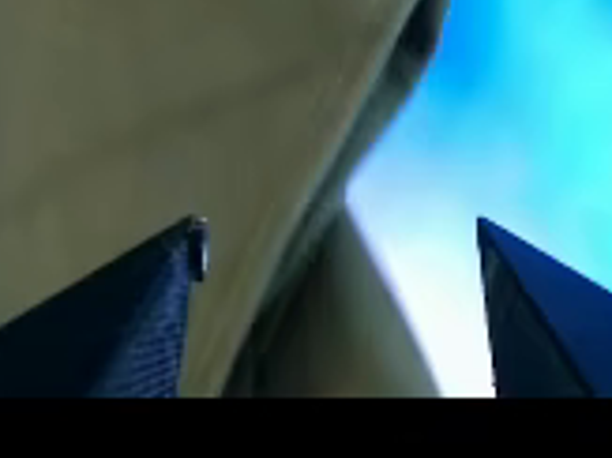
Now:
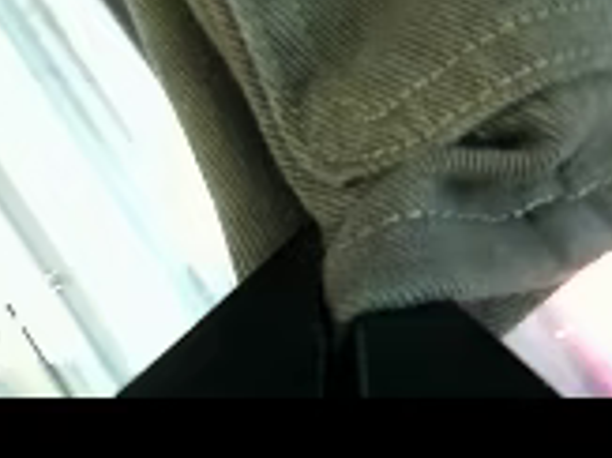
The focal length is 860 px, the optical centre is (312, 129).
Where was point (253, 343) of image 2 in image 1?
on the gripper
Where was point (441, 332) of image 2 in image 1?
on the gripper
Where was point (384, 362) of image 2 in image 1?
on the gripper
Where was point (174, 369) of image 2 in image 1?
on the gripper
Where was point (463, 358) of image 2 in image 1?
on the gripper
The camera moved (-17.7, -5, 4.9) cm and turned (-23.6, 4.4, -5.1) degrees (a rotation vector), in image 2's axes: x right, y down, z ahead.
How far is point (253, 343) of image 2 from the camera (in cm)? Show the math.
Match in image 1: it moves with the camera, so can't triangulate
Estimated depth ≈ 11.2 cm
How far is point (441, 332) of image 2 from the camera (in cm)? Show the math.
Match in image 1: it moves with the camera, so can't triangulate
Estimated depth ≈ 11.6 cm
